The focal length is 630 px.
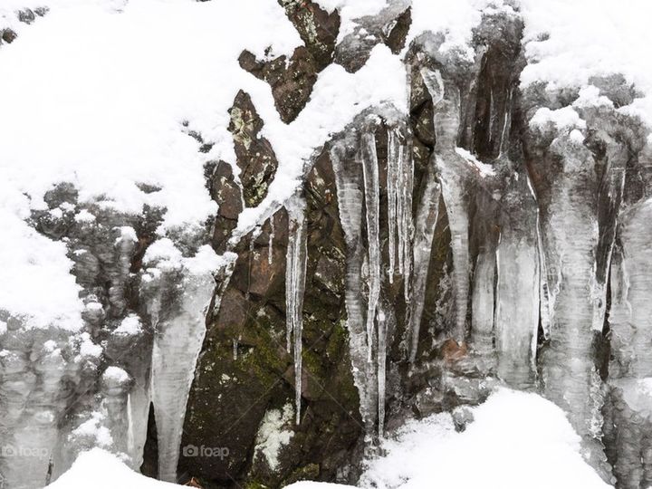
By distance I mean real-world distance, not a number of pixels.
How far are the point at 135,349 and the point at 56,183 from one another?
1.50m

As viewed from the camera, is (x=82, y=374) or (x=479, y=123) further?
(x=479, y=123)

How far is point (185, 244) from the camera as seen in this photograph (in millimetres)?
5424

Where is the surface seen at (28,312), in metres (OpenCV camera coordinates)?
(-2.25, 0.52, 4.91)

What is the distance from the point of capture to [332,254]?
225 inches

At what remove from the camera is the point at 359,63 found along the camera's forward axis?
6008 mm

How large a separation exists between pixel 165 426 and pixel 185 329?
83 cm

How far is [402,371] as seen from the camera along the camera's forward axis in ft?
19.3

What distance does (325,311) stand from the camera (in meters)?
5.82

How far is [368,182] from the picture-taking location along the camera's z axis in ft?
18.3

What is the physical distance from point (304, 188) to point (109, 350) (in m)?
2.12

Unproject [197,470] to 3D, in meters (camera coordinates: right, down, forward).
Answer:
(-1.18, 2.09, 5.90)

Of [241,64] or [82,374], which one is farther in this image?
[241,64]

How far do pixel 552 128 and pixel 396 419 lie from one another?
3.03 m

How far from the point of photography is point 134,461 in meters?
5.15

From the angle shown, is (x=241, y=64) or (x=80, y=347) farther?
(x=241, y=64)

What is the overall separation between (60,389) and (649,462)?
478 cm

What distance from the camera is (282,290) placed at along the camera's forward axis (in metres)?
5.64

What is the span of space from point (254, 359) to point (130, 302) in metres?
1.21

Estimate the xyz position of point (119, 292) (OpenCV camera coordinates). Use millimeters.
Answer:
(-1690, 397, 5267)

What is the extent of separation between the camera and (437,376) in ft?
18.8
